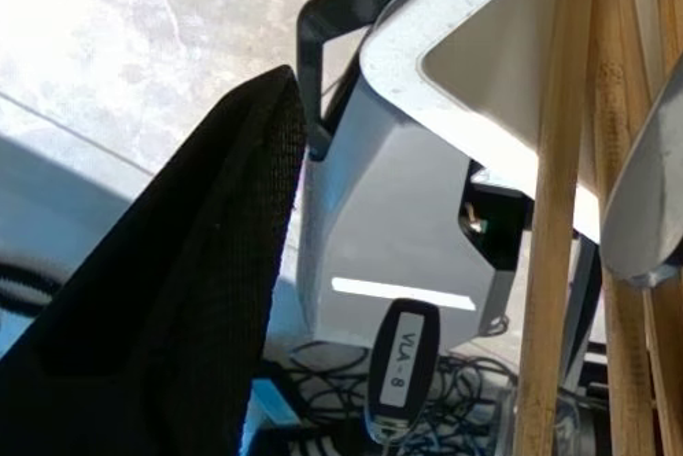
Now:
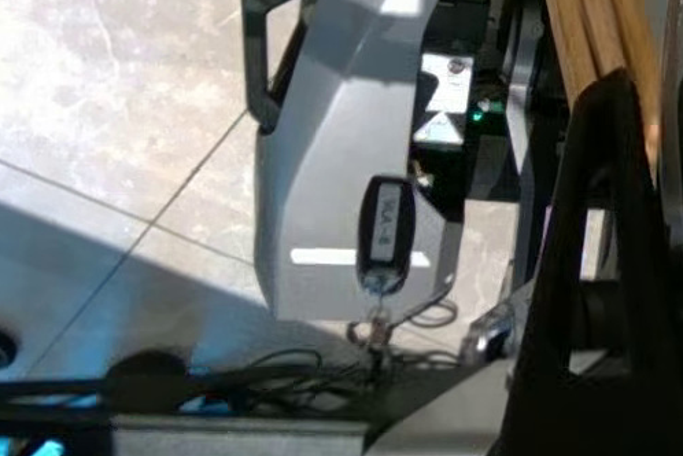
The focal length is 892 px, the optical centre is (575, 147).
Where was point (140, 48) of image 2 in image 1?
[207, 36]
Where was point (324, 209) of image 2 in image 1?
[367, 244]
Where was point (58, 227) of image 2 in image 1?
[119, 196]
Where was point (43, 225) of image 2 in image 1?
[104, 193]
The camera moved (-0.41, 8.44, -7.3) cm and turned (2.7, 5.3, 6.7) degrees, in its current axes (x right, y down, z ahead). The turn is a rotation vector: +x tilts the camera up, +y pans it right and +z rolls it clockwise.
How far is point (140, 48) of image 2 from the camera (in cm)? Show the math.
Same point in image 1: (207, 36)
Lens distortion: small
Corrected for the turn = (207, 36) rotated by (-2.7, -5.3, -6.7) degrees = (99, 125)
Shift in y = 125 - 48 = 77 px
Pixels from centre = 125 - 147 = -22 px
Depth = (focal length * move down - pixels from centre * move ahead) / shift = (892 * 8.44 - (-22) * (-7.3)) / 77 = (7528.48 - 160.6) / 77 = 7367.88 / 77 = 95.7 cm
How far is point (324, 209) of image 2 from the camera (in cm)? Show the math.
Same point in image 1: (367, 244)
Lens distortion: small
Corrected for the turn = (367, 244) rotated by (-2.7, -5.3, -6.7) degrees = (292, 319)
Shift in y = 319 - 209 = 110 px
Pixels from centre = 319 - 147 = 172 px
Depth = (focal length * move down - pixels from centre * move ahead) / shift = (892 * 8.44 - 172 * (-7.3)) / 110 = (7528.48 - (-1255.6)) / 110 = 8784.08 / 110 = 79.9 cm
